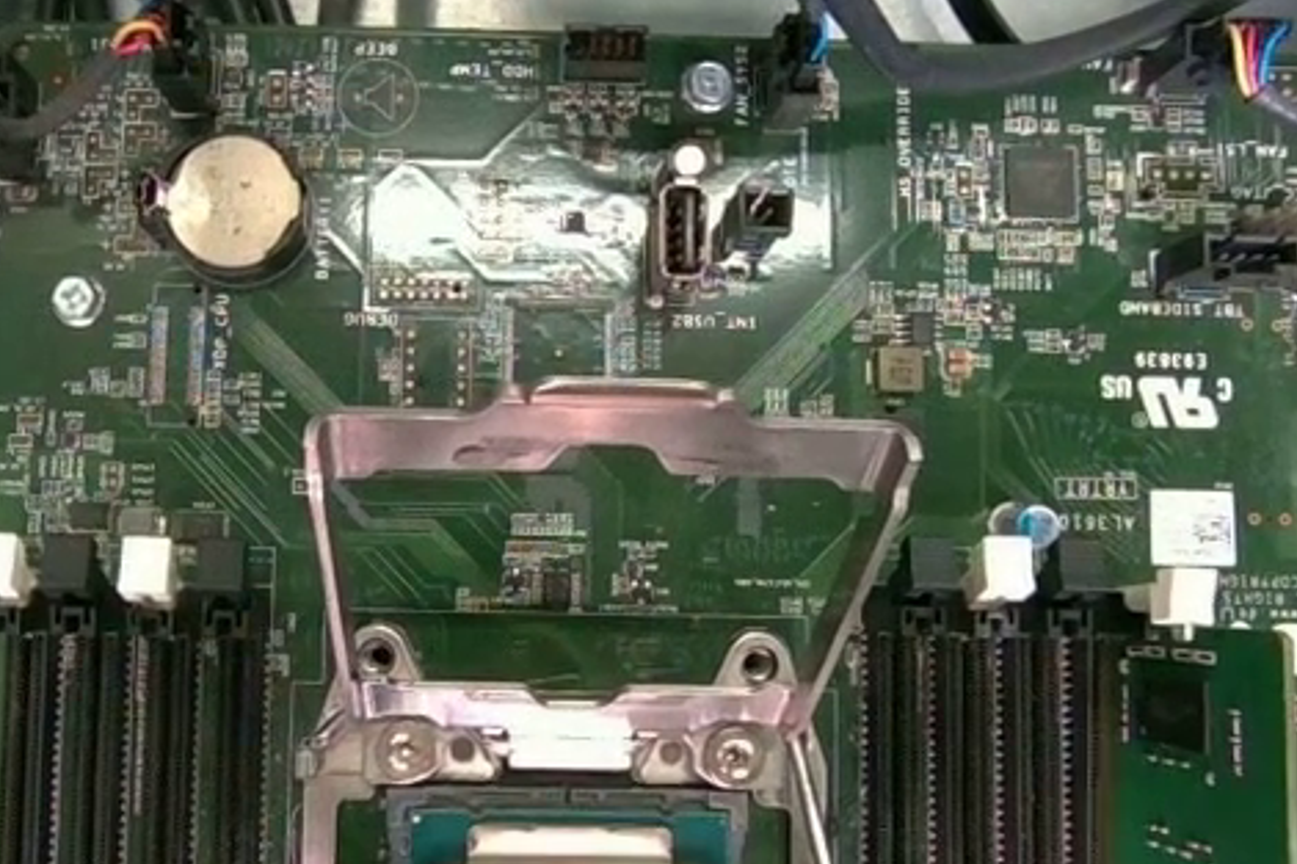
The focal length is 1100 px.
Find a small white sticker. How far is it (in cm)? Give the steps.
Location: (1193, 520)
Edges: (1152, 528), (1234, 528)
Size in pixels = 1234 - 1152 = 82 px
Real size ~ 1.3 cm
Distance = focal length * real size / size in pixels = 1100 * 1.3 / 82 = 17.4 cm
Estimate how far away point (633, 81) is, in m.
0.17
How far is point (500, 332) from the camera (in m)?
0.17
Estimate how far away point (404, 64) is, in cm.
16.8
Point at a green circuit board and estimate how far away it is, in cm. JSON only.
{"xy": [953, 285], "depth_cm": 16.6}
